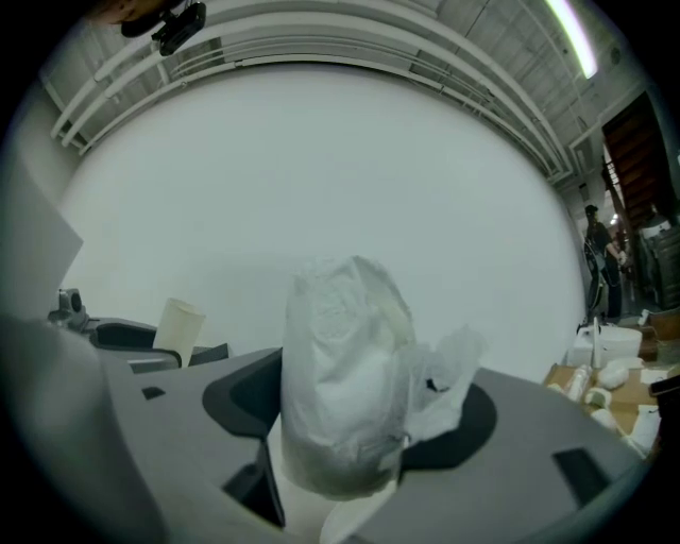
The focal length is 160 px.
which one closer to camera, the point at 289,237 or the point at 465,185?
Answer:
The point at 289,237.
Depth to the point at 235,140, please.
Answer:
34 cm.
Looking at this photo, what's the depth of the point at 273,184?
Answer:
32 cm.
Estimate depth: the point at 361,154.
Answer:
39 cm.
